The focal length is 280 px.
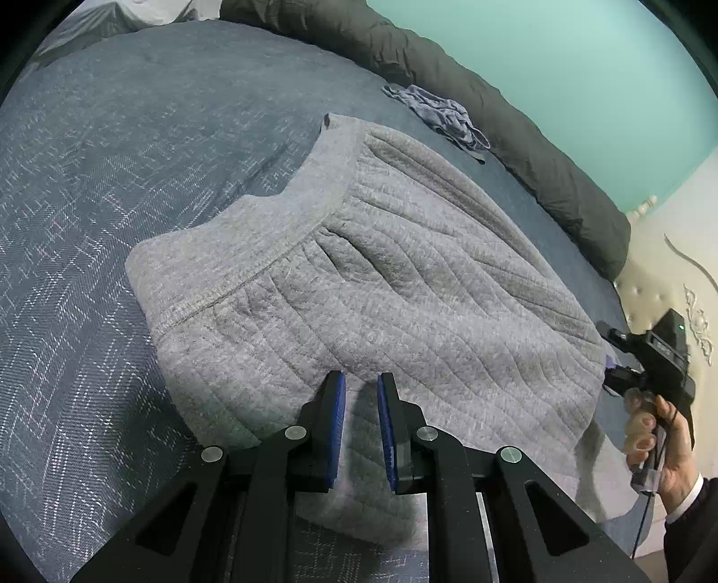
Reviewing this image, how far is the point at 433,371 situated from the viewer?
0.490ft

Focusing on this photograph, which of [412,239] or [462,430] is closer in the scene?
[462,430]

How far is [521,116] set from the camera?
65.6 cm

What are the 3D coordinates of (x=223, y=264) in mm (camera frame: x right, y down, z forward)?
(-65, -19, 119)

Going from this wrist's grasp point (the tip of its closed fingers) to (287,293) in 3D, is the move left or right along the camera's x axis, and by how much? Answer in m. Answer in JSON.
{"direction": "left", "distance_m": 0.035}

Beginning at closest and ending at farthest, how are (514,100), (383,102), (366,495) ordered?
(366,495) < (383,102) < (514,100)

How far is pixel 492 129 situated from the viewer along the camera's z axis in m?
0.621

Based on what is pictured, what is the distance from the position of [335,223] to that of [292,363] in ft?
0.289

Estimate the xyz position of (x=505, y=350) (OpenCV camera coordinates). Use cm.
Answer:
(10.8, 3.3, 18.3)

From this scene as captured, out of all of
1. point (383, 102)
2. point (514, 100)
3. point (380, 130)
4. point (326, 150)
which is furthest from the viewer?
point (514, 100)

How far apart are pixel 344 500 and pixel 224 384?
75 mm

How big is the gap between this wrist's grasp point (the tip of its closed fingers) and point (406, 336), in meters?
0.036

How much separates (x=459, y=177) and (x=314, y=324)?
0.239 meters

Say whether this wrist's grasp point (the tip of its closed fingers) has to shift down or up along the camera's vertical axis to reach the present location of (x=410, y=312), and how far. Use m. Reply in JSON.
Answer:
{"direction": "up", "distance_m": 0.031}

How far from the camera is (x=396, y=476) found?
0.216 ft

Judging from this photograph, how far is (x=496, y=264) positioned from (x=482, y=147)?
546 millimetres

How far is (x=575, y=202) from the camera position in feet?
2.387

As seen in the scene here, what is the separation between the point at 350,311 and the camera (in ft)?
0.465

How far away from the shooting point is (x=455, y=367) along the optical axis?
15.7 centimetres

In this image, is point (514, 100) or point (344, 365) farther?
point (514, 100)

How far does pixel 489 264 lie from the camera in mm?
219

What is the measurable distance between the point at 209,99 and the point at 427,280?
279mm

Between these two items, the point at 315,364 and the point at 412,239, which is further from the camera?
the point at 412,239

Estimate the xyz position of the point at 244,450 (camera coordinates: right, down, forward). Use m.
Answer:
(-0.036, 0.045, 0.073)

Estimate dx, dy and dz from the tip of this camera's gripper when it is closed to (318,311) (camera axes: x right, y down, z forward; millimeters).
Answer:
(-20, -32, 5)

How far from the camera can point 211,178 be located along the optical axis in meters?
0.150

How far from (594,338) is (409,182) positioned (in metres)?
0.278
